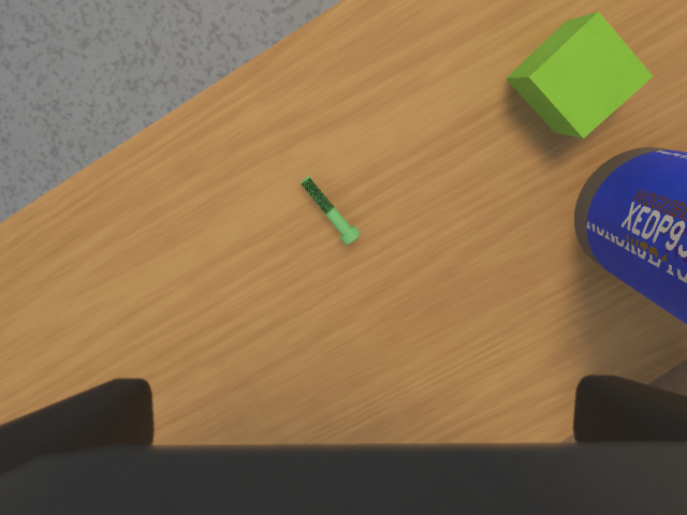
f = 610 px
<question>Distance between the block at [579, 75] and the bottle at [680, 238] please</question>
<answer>7.7 centimetres.</answer>
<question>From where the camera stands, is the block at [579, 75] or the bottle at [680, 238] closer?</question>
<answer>The bottle.</answer>
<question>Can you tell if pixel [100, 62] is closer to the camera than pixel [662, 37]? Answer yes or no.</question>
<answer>No.</answer>
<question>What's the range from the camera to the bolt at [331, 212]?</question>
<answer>28.6 centimetres.</answer>
